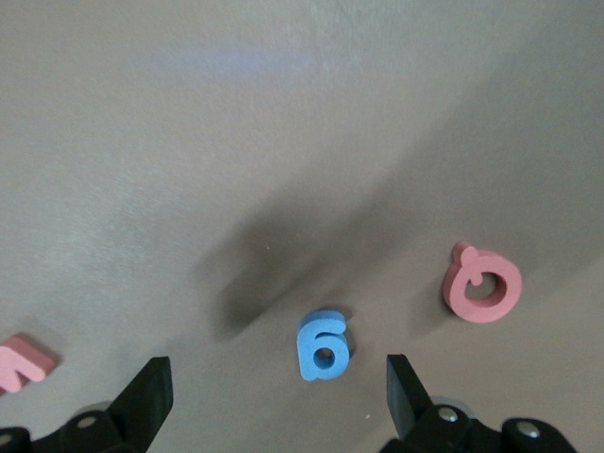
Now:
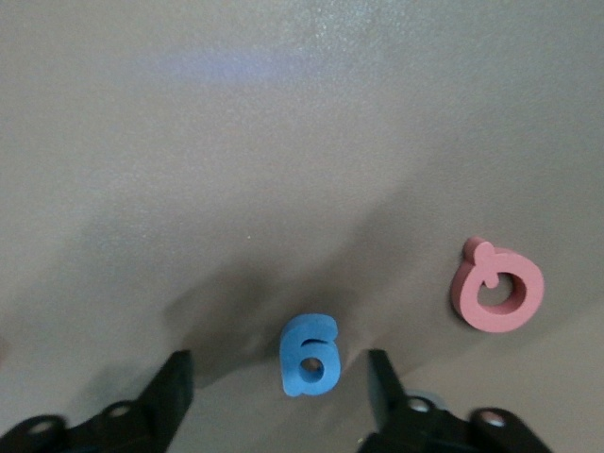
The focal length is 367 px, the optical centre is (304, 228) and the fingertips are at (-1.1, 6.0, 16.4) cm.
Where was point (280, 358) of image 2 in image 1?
[298, 349]
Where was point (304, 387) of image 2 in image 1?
[318, 373]
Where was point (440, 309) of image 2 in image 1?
[432, 302]
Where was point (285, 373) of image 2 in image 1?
[302, 361]
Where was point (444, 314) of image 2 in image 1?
[436, 307]
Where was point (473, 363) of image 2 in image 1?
[462, 349]
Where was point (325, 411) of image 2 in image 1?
[336, 392]
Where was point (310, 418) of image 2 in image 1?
[323, 397]
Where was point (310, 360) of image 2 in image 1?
[323, 349]
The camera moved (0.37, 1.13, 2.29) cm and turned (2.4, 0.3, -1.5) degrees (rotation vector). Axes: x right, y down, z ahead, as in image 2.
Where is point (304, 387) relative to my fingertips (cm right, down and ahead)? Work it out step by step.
Same point in image 1: (318, 373)
Lens distortion: small
Without the rotation = (318, 373) rotated by (-2.4, -0.3, 1.5) degrees = (312, 391)
Disparity in x = 312 - 304 = 8 px, too small to triangulate
Depth ~ 14.7 cm
Right of the camera = (x - centre x) * depth / focal length = (304 - 304) * 14.7 / 367 = 0.0 cm
Down from the camera = (y - centre y) * depth / focal length = (387 - 228) * 14.7 / 367 = 6.4 cm
Offset = (right, down, depth) - fingertips = (0.0, 6.4, 14.7) - (-1.1, 6.0, 16.4) = (1.1, 0.4, -1.7) cm
Between the fingers? yes
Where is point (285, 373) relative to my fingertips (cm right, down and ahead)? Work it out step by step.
Same point in image 1: (302, 361)
Lens distortion: small, but there's too little parallax to triangulate reliably
Depth ~ 14.5 cm
Right of the camera = (x - centre x) * depth / focal length = (285 - 304) * 14.5 / 367 = -0.8 cm
Down from the camera = (y - centre y) * depth / focal length = (373 - 228) * 14.5 / 367 = 5.7 cm
Offset = (right, down, depth) - fingertips = (-0.8, 5.7, 14.5) - (-1.1, 6.0, 16.4) = (0.3, -0.3, -1.9) cm
Between the fingers? yes
